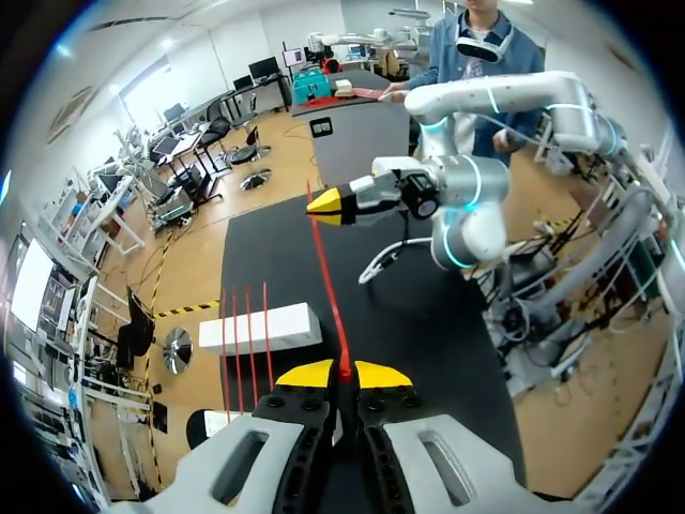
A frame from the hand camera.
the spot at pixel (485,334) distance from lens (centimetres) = 46.5
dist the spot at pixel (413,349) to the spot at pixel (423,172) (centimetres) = 37.4
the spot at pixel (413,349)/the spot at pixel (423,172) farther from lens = spot at pixel (413,349)
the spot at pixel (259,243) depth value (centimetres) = 70.2
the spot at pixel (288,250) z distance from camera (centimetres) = 67.1
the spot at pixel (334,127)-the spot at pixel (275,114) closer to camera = spot at pixel (334,127)
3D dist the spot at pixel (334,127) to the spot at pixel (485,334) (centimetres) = 163.3
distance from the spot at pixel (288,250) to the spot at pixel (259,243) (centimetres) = 11.6
